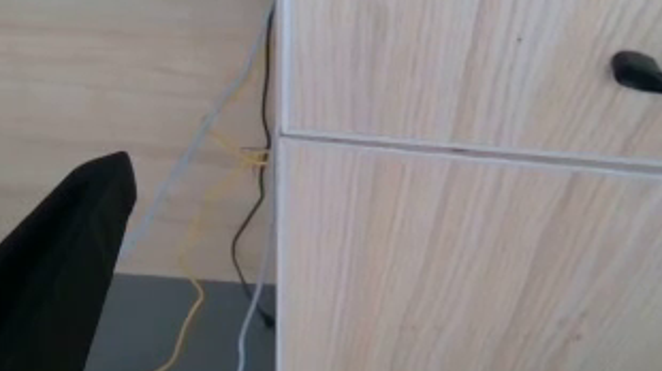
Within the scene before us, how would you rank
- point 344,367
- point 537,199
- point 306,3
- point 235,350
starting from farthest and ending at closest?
point 235,350 → point 344,367 → point 537,199 → point 306,3

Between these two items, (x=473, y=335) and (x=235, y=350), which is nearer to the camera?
(x=473, y=335)

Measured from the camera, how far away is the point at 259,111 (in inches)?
40.64

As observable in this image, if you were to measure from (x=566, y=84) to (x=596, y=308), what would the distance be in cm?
19.2

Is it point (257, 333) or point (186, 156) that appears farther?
point (257, 333)

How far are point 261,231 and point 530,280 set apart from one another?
2.618 feet

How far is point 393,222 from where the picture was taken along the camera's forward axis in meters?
0.416

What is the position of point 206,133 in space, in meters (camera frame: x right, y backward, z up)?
(-0.178, -1.073, 0.072)

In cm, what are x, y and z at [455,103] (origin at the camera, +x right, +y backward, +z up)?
(6.2, -34.8, 3.8)

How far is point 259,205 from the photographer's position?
1169 mm

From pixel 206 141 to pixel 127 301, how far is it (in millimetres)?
376

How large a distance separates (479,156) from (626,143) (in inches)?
2.88

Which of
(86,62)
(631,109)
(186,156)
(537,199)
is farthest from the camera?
(186,156)

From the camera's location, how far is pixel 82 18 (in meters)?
0.955

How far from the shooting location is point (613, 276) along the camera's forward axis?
43.8 cm

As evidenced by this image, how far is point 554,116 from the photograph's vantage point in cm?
35.0

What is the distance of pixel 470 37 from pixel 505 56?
0.019 meters

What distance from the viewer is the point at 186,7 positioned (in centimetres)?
92.7

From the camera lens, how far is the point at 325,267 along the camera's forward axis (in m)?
0.451

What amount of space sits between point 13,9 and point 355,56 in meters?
0.769

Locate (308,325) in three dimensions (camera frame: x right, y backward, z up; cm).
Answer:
(-1.3, -50.4, -9.9)

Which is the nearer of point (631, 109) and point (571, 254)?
point (631, 109)

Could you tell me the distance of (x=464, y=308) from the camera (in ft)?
1.555
